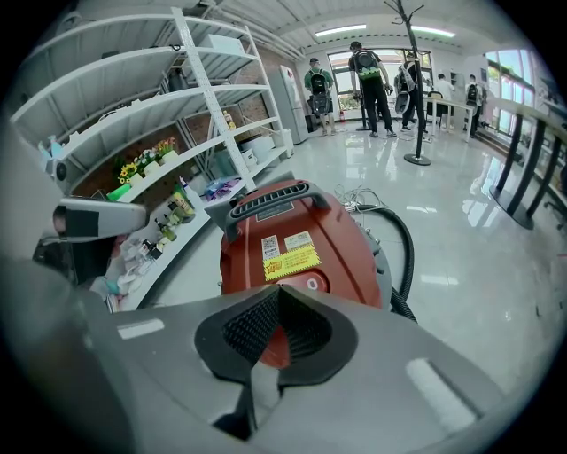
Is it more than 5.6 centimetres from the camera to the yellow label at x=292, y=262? yes
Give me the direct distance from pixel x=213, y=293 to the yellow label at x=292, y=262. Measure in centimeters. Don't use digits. sixty-six centimetres
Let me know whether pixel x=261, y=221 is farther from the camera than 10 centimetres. yes
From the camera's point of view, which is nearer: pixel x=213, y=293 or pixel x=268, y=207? pixel x=268, y=207
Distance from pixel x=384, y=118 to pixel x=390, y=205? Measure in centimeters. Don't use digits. two hundred one centimetres
